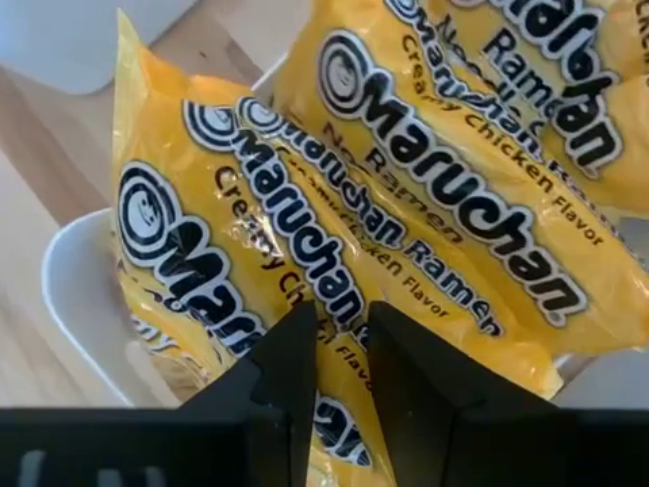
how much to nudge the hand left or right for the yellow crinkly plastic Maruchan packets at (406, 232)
right: 16 mm
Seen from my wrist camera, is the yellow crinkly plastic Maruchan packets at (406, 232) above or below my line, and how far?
up: 20 mm
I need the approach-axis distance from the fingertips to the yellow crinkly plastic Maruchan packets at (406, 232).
10 mm
